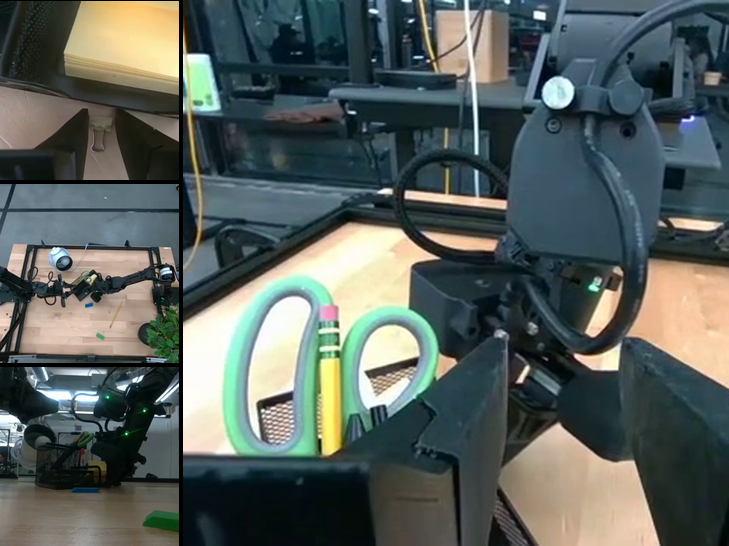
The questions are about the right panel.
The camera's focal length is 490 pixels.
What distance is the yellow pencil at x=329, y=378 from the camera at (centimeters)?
18.7 centimeters
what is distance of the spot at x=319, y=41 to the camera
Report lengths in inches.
138.2 inches
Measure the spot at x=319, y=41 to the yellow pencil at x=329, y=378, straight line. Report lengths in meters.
3.805 meters
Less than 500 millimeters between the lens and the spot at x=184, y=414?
Yes
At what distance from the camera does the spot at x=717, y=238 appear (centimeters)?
59.4 centimeters
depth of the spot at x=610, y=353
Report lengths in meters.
0.404 meters
